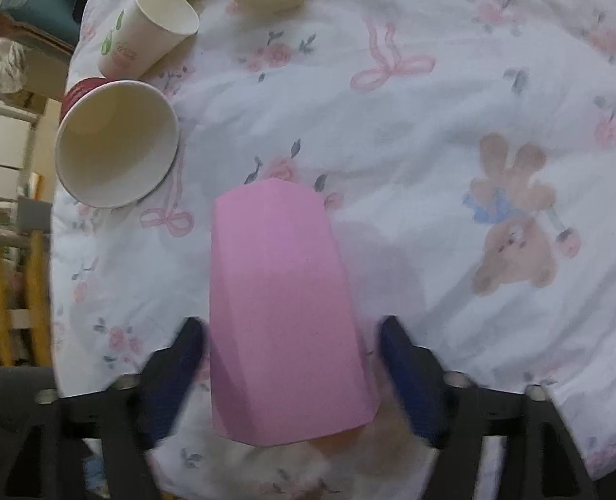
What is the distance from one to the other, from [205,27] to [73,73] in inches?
9.17

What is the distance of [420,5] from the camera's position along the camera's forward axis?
0.131 metres

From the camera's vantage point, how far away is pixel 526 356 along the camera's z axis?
99 mm

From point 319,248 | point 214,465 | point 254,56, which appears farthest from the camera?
point 254,56

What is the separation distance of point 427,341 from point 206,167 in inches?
6.20

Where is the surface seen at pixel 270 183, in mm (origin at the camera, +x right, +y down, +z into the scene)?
(-14, -26, 112)

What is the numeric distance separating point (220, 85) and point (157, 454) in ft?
0.863

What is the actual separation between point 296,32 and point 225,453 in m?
0.265

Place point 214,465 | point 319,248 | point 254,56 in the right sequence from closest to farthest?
point 319,248 → point 214,465 → point 254,56

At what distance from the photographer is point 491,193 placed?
4.62 inches

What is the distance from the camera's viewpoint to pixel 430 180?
0.423 ft

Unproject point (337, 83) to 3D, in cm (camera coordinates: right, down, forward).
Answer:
(1.8, -9.2, 14.8)

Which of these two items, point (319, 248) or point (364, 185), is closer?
point (319, 248)

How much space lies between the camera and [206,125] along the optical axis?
0.177 meters

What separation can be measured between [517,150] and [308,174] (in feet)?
0.360

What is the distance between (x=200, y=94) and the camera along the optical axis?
0.181 m

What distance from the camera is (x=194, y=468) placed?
143 millimetres

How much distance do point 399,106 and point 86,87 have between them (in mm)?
212

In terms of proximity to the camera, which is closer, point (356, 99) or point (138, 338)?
point (356, 99)

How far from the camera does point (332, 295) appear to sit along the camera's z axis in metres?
0.101

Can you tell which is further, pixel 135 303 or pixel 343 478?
pixel 135 303

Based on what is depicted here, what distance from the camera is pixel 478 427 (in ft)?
0.182

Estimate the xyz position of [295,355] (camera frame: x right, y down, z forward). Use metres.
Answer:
(-0.004, 0.032, 0.086)
